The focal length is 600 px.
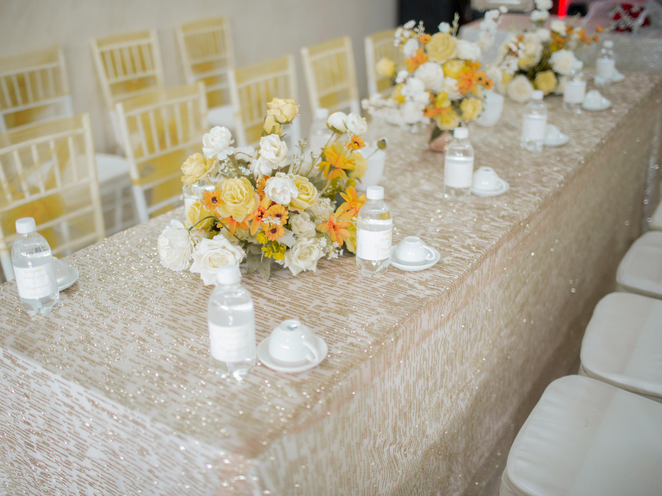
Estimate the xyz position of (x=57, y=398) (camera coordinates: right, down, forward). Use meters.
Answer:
(-0.44, 0.24, 0.95)

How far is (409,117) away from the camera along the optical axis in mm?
1752

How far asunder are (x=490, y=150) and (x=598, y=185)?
0.40 m

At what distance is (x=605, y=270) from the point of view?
230 cm

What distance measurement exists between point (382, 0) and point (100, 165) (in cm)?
326

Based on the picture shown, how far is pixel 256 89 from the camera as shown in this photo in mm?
2445

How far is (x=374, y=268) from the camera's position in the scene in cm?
117

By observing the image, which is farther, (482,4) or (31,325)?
(482,4)

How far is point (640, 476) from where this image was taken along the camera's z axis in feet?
3.43

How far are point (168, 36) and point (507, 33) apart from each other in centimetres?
190

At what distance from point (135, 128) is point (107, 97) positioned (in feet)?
3.44

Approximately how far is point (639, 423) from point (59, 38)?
294 centimetres

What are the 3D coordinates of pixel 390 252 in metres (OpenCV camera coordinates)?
(0.11, 0.01, 1.14)

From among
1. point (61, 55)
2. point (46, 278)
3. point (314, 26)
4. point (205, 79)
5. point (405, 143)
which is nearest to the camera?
point (46, 278)

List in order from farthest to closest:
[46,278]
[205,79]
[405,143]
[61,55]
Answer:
1. [205,79]
2. [61,55]
3. [405,143]
4. [46,278]

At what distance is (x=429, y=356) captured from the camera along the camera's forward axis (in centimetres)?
113

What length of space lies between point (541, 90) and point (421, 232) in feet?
4.62

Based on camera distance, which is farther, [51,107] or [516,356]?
[51,107]

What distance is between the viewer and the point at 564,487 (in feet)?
3.40

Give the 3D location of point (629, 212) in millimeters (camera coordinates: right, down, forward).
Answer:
(1277, -152, 2562)

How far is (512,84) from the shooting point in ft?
7.95

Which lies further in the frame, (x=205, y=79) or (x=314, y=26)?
(x=314, y=26)

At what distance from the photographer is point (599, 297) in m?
2.24
